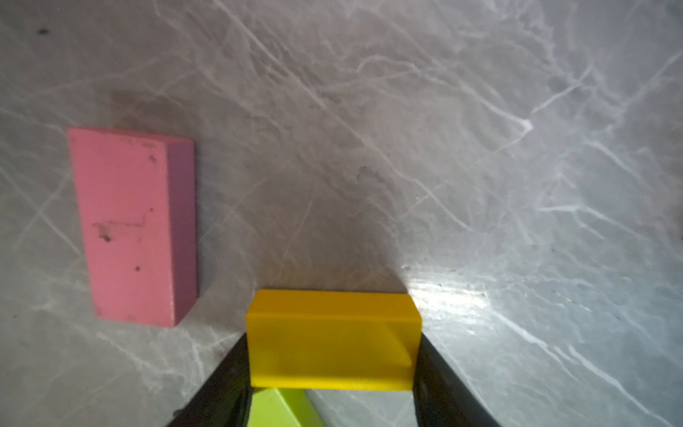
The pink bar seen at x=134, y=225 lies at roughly 74 mm from the camera.
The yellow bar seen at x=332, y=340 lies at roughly 83 mm from the camera.
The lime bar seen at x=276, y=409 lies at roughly 94 mm from the camera.
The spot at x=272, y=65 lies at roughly 76 mm from the camera.
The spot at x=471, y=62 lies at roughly 75 mm from the camera.
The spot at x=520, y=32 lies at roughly 72 mm from the camera.
